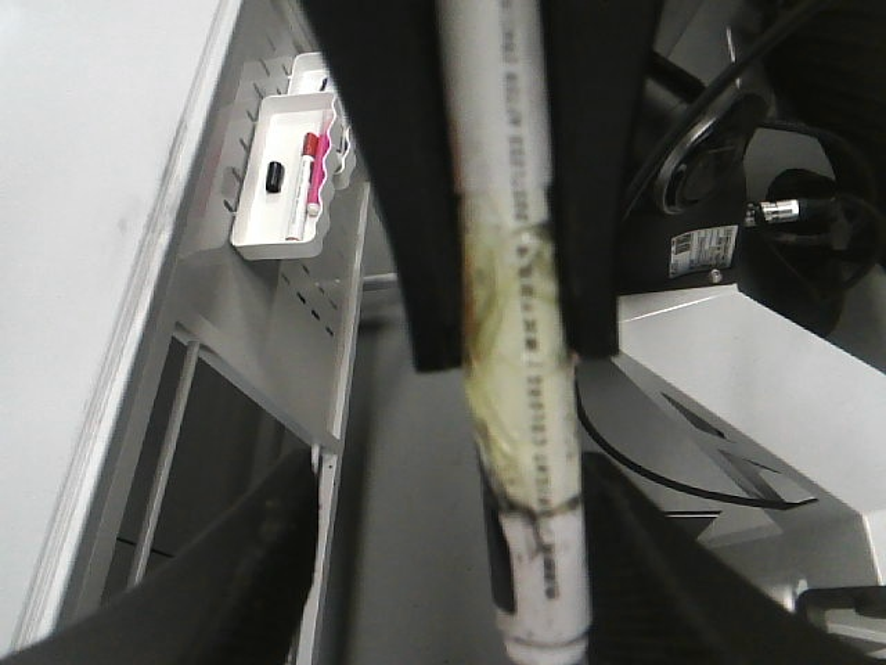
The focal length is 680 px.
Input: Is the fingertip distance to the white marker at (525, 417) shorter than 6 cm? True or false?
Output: true
